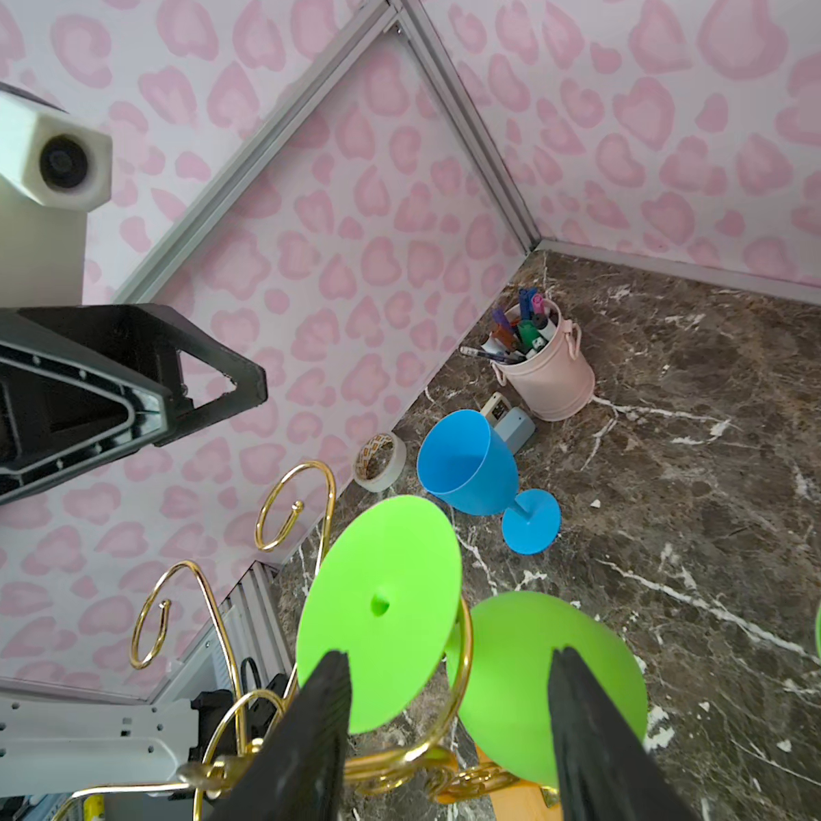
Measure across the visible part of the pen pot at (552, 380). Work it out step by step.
Actual size ≈ 9.7 cm
Opposite edges: (523, 399), (581, 336)
Size in pixels = √((581 - 523)² + (399 - 336)²) = 86 px
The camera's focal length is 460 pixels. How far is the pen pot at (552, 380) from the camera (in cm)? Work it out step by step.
Distance = focal length × actual size / size in pixels = 460 × 9.7 / 86 = 51.9 cm
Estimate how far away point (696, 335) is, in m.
0.54
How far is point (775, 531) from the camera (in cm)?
39.6
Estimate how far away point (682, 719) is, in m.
0.37
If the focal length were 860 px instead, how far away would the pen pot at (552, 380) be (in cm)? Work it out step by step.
Distance = focal length × actual size / size in pixels = 860 × 9.7 / 86 = 97.0 cm
